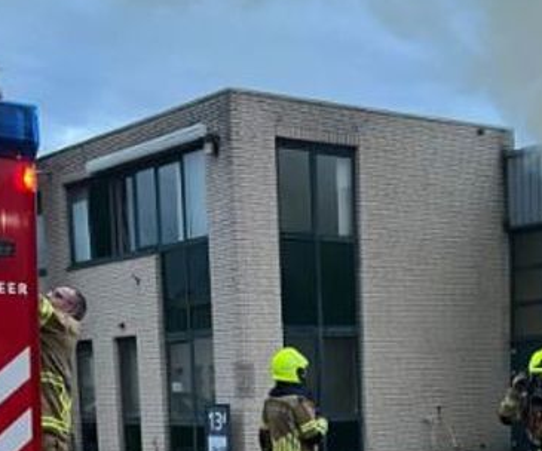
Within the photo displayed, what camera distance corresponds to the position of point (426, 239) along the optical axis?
1828cm

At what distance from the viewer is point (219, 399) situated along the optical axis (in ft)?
55.3

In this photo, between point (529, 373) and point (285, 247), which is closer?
point (529, 373)

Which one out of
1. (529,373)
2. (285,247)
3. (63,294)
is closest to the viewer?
(63,294)

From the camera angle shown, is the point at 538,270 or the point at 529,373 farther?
the point at 538,270

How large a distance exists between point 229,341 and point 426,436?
3592 mm

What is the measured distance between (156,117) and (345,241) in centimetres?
339

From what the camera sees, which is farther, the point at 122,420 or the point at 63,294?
the point at 122,420

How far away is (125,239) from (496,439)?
663 cm

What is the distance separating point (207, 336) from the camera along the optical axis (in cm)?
1730

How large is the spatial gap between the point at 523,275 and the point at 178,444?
5924mm

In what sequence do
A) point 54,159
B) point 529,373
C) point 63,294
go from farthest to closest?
point 54,159 → point 529,373 → point 63,294

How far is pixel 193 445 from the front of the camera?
692 inches

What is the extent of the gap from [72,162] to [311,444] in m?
13.3

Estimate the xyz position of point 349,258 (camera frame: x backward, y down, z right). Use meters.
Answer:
(-17.73, 0.49, 1.16)

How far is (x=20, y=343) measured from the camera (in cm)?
457

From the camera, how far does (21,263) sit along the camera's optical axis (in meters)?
4.58

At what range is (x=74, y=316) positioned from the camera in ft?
18.5

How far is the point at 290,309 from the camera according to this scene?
17.1 meters

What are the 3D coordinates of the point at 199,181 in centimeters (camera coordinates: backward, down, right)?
(-1744, -64, -103)

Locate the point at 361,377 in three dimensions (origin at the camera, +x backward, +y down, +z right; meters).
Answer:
(-17.56, 2.21, 1.32)

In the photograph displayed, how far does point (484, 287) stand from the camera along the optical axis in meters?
18.8

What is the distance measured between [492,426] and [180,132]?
22.0 feet
